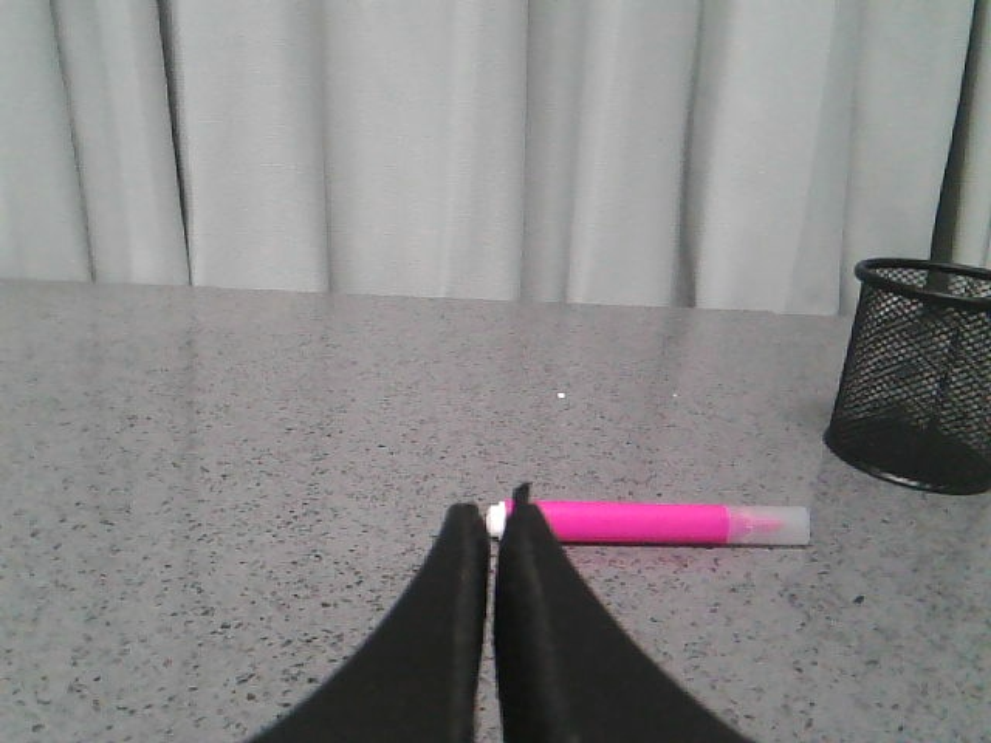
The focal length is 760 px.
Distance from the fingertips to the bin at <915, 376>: 318 mm.
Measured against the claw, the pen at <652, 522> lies right.
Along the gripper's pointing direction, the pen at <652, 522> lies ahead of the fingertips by 164 mm.
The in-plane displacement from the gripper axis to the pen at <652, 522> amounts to 65 mm to the right and 104 mm down.
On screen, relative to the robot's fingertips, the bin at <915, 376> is higher.
